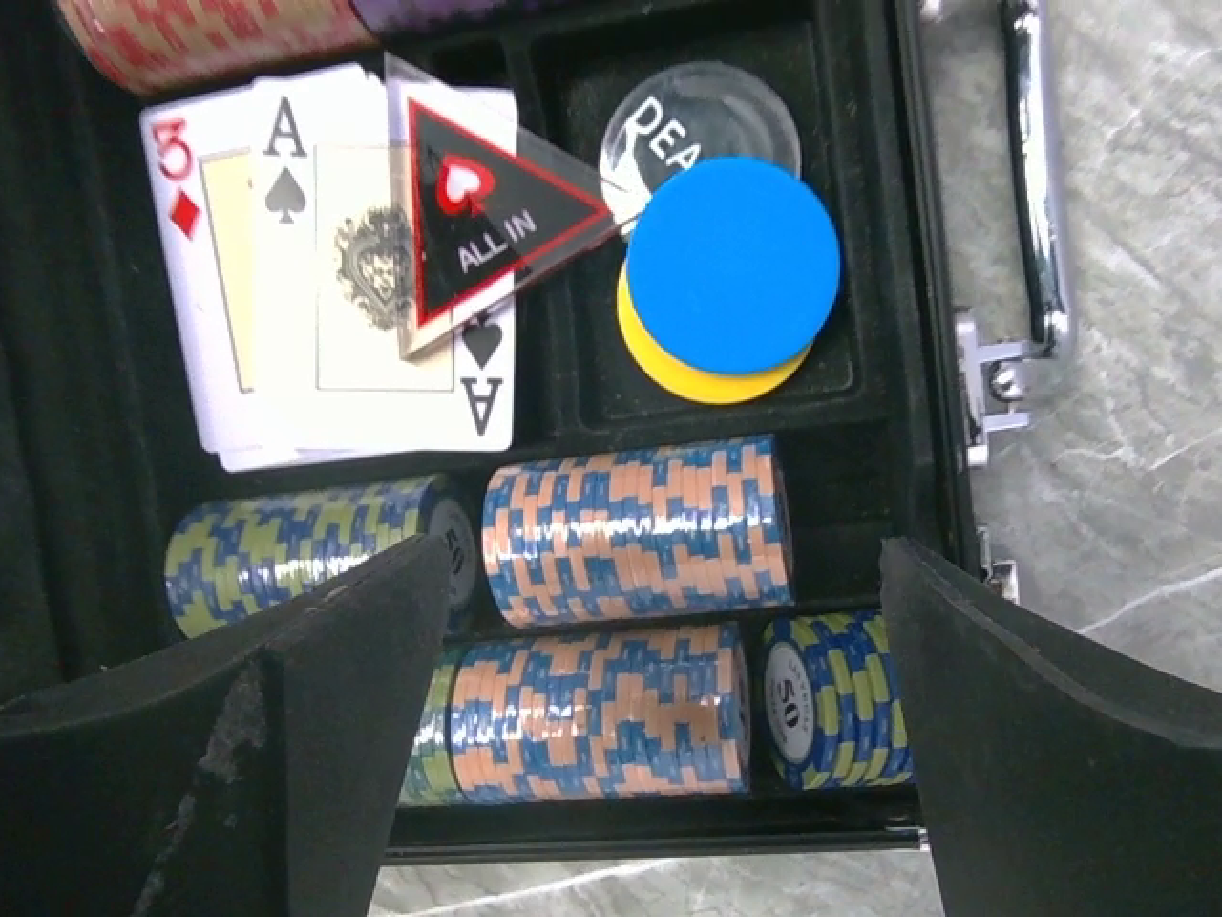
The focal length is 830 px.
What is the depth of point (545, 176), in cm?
19.9
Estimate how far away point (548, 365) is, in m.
0.211
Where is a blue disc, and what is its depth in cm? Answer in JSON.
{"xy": [734, 239], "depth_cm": 19.0}
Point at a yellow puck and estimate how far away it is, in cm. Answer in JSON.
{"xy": [690, 383], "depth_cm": 20.5}
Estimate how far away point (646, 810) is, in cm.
20.2
